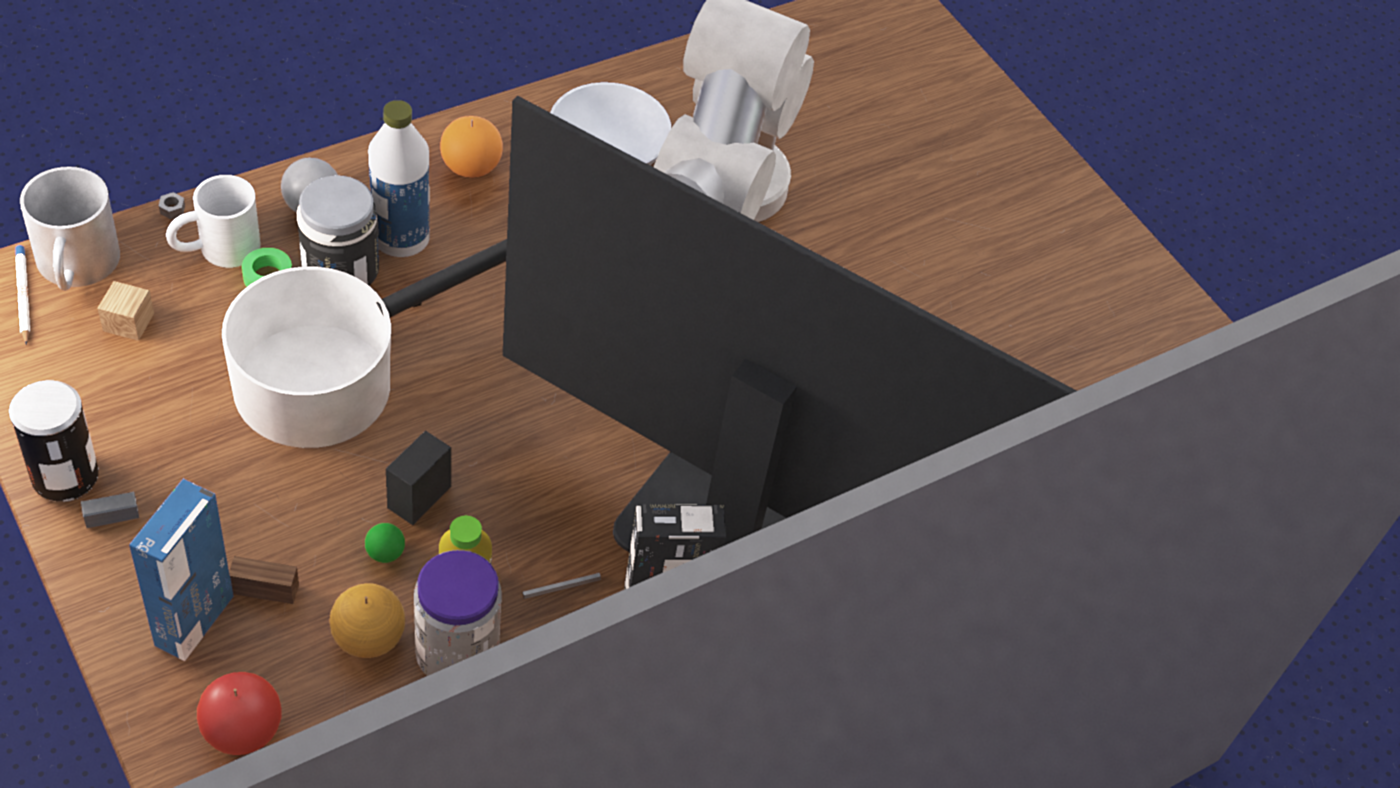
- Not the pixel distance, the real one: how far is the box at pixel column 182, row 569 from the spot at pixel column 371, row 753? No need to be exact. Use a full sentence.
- Going straight from the box at pixel column 182, row 569 to the spot at pixel column 371, row 753 covers 0.6 m.
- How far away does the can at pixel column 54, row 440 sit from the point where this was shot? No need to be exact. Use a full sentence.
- The camera is separated from the can at pixel column 54, row 440 by 1.8 m.
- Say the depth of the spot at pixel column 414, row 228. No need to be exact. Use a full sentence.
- The distance from the camera to the spot at pixel column 414, row 228 is 2.1 m.
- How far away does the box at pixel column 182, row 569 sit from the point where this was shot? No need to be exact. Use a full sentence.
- From where the picture was taken, the box at pixel column 182, row 569 is about 1.7 m away.
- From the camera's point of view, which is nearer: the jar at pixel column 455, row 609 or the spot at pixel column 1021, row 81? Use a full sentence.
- Comparing how far the jar at pixel column 455, row 609 and the spot at pixel column 1021, row 81 are from the camera, the nearer is the jar at pixel column 455, row 609.
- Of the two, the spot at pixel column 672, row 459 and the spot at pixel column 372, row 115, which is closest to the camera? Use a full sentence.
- Between the spot at pixel column 672, row 459 and the spot at pixel column 372, row 115, the lens is nearest to the spot at pixel column 672, row 459.
